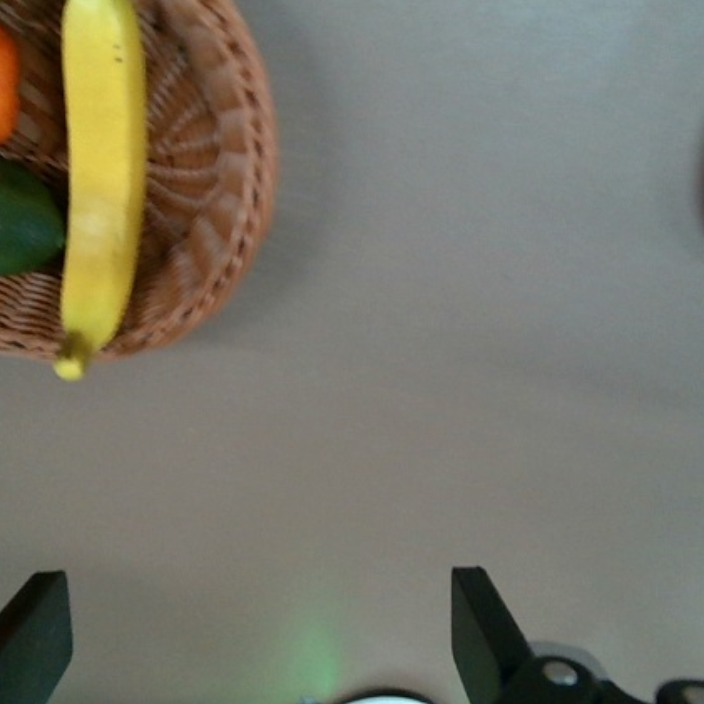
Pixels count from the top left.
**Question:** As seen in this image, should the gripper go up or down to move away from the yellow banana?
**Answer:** Down.

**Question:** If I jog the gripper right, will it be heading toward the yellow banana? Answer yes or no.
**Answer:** No.

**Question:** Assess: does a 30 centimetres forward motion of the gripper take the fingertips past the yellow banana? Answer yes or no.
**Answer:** Yes.

